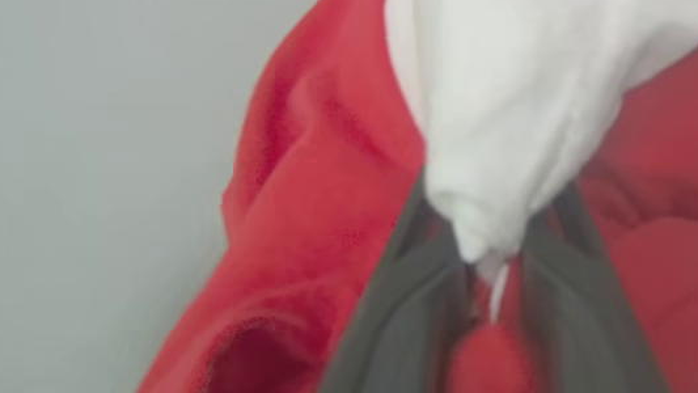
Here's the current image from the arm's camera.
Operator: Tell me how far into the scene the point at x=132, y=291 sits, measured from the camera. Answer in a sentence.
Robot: The point at x=132, y=291 is at a depth of 67.6 centimeters.
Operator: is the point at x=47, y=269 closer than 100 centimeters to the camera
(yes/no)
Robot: yes
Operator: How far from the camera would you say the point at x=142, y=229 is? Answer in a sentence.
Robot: From the lens, the point at x=142, y=229 is about 62.1 centimeters away.
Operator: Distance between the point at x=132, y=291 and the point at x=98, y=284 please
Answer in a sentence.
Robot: The real-world distance between the point at x=132, y=291 and the point at x=98, y=284 is approximately 3.3 centimeters.
